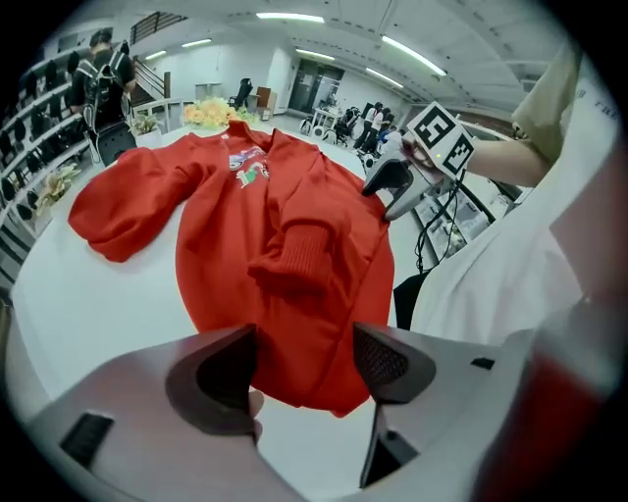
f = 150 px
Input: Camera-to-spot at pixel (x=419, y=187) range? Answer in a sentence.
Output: Looking through the camera, the spot at pixel (x=419, y=187) is about 18.6 cm away.
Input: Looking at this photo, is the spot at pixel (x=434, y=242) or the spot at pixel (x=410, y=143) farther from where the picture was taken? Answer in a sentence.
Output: Comparing the spot at pixel (x=410, y=143) and the spot at pixel (x=434, y=242), the more distant object is the spot at pixel (x=434, y=242).
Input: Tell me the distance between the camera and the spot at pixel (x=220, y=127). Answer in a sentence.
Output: In camera coordinates, the spot at pixel (x=220, y=127) has a depth of 32.8 cm.
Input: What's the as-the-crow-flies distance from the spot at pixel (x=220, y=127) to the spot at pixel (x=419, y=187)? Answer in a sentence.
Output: The distance of the spot at pixel (x=220, y=127) from the spot at pixel (x=419, y=187) is about 53.9 cm.
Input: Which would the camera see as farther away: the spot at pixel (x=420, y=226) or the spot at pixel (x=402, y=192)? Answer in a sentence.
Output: Checking the spot at pixel (x=420, y=226) against the spot at pixel (x=402, y=192), the farther from the camera turns out to be the spot at pixel (x=420, y=226).
